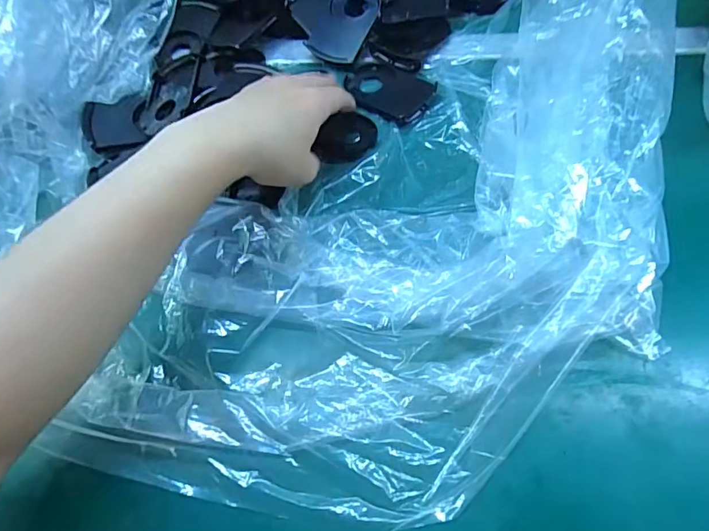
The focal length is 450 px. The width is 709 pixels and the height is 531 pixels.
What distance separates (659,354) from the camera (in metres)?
0.273

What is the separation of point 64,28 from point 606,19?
46.5 centimetres

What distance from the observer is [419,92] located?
16.70 inches

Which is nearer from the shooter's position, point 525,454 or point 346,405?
point 525,454

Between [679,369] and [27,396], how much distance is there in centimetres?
36.8

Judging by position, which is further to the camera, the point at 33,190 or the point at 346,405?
the point at 33,190

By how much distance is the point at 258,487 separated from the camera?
10.37 inches

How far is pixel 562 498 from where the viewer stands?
243 mm

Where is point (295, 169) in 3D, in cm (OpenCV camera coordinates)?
(-4.0, -6.7, 31.9)

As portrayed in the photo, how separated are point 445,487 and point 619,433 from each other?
0.108m

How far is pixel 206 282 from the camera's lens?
1.078 ft

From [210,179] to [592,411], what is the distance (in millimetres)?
270

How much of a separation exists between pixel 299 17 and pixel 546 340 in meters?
0.408

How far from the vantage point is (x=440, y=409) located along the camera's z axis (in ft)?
0.894

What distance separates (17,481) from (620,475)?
357mm

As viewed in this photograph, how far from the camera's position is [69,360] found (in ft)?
0.850

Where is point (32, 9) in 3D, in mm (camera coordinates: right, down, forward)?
(-278, -223, 419)

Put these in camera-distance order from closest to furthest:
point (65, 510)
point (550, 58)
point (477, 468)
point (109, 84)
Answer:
point (477, 468) → point (65, 510) → point (550, 58) → point (109, 84)

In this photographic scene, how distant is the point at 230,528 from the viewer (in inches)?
10.20

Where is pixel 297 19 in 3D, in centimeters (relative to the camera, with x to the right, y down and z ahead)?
(-5.8, -25.7, 47.8)

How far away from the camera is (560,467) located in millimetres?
251

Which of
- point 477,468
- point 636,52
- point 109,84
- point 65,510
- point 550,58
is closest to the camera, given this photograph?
point 477,468

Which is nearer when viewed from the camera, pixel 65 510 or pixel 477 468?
pixel 477 468
